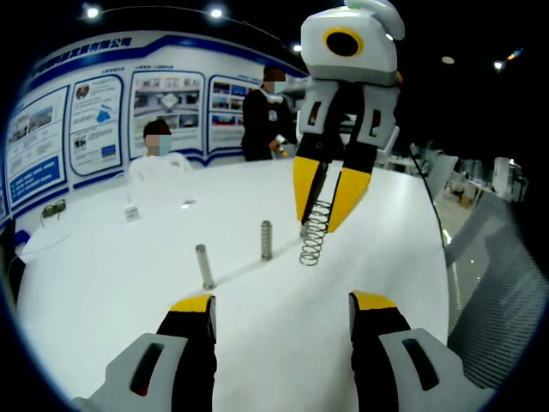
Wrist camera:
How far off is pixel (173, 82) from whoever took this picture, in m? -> ~1.447 meters.
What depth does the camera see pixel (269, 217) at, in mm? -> ~388 millimeters.
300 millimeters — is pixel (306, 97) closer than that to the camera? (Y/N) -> Y.
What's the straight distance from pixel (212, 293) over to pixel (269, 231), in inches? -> ~4.3 inches.
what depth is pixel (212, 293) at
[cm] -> ~18.6 centimeters.
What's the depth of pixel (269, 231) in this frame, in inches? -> ~9.5 inches.
